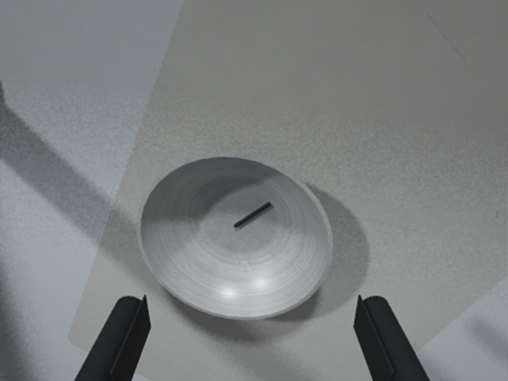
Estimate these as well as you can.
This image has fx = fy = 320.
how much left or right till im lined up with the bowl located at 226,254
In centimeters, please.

2 centimeters to the left.

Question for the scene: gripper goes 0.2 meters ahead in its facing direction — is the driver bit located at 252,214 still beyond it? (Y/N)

N.

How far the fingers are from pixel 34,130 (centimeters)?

23 centimeters.

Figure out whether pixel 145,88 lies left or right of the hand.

Left.

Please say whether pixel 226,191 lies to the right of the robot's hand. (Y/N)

N.

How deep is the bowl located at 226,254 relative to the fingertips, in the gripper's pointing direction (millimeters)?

137 millimeters.

